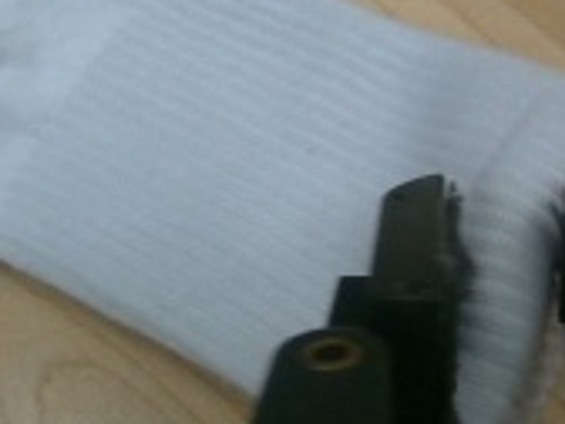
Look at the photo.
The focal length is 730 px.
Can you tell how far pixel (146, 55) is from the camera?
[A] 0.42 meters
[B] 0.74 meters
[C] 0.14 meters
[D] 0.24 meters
[C] 0.14 meters
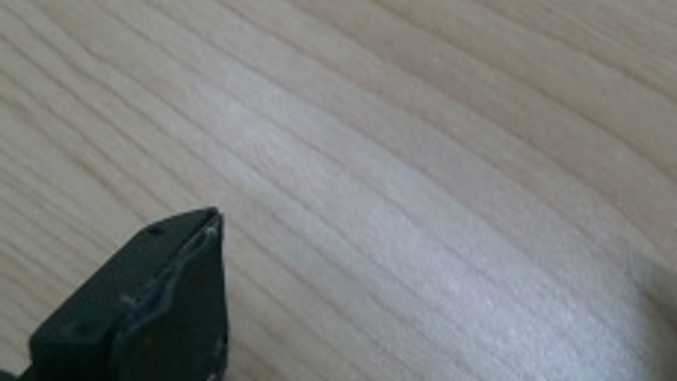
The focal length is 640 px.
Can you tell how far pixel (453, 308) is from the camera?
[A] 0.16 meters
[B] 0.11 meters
[B] 0.11 meters
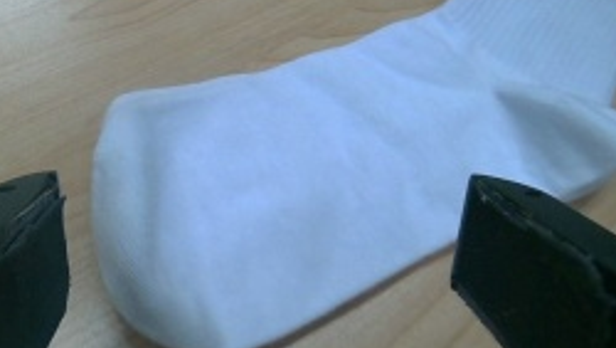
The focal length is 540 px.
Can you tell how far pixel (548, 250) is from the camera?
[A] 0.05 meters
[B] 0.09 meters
[B] 0.09 meters
